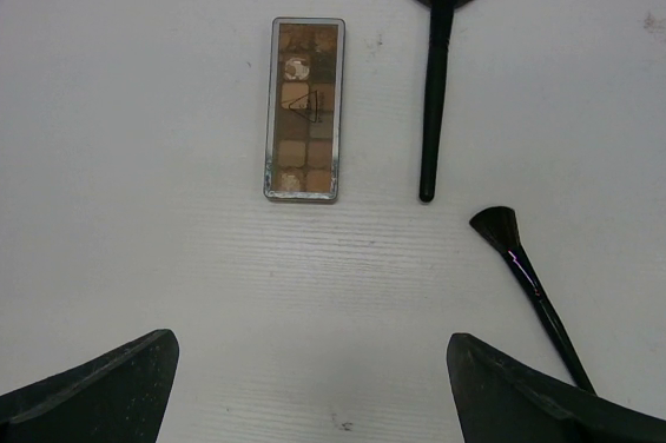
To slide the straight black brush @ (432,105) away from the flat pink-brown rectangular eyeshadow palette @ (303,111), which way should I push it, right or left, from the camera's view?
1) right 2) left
1
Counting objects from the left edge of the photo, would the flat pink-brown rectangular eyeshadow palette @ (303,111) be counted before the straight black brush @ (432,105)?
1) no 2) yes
2
